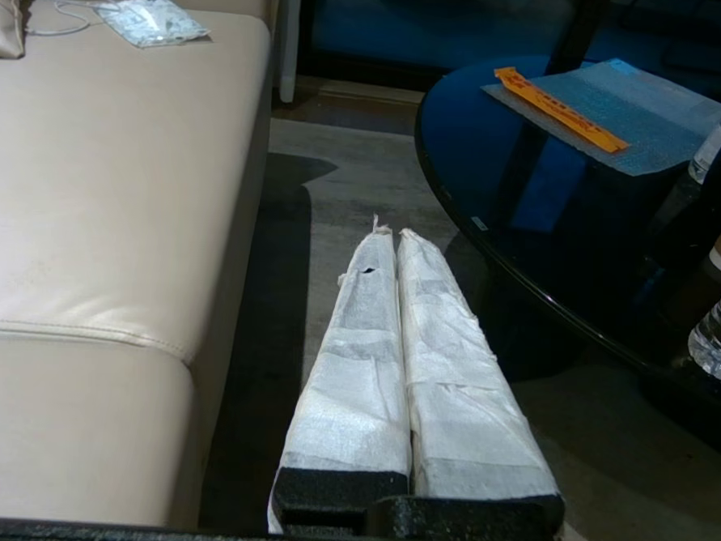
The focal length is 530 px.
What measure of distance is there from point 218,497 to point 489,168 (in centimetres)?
62.1

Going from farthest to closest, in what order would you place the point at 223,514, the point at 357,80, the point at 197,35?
the point at 357,80, the point at 197,35, the point at 223,514

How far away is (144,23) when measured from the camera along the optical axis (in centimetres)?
84.5

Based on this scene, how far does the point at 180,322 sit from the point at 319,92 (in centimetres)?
154.8

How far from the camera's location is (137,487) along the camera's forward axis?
34.2 cm

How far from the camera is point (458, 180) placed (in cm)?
68.6

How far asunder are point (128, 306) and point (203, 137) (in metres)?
0.289

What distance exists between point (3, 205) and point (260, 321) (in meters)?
0.570

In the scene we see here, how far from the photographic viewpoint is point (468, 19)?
1820mm

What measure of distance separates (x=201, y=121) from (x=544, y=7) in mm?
1570

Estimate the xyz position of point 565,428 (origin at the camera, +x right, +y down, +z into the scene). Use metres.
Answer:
(0.371, 0.286, 0.949)

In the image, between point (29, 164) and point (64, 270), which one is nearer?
point (64, 270)

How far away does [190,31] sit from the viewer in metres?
0.856

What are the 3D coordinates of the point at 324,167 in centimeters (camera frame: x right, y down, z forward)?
(-10.5, -29.5, 149.0)

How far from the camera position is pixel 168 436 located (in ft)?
1.249

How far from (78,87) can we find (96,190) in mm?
241

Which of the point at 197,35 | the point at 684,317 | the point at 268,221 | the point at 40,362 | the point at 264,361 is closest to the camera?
the point at 40,362

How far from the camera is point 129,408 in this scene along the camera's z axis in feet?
1.265

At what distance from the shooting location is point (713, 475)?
91.9cm

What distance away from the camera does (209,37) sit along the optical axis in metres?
0.884

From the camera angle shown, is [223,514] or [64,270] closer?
[64,270]

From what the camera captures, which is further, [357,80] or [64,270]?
[357,80]

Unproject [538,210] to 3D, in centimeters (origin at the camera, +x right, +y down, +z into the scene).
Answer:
(22.5, -7.6, 66.6)
